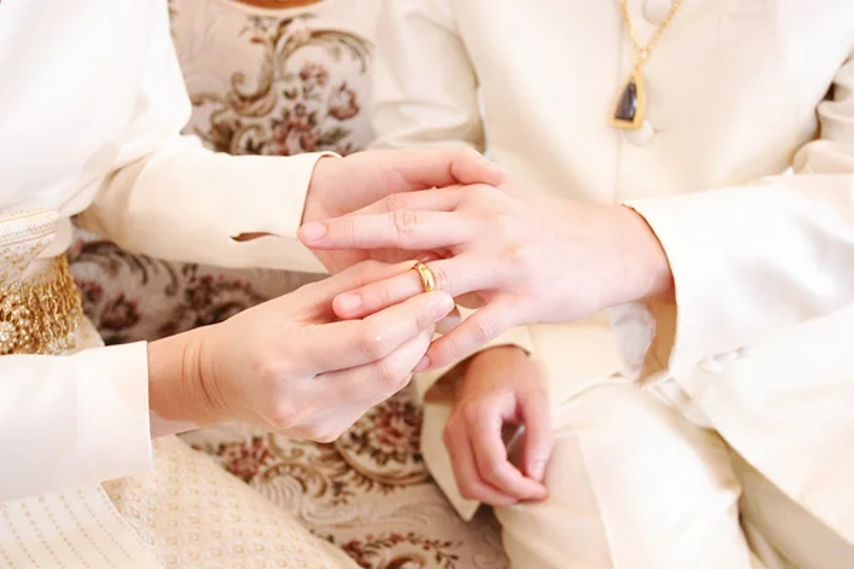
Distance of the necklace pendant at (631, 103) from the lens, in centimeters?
About 72.4 cm.
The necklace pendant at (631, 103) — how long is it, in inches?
My estimate is 1.3 in.
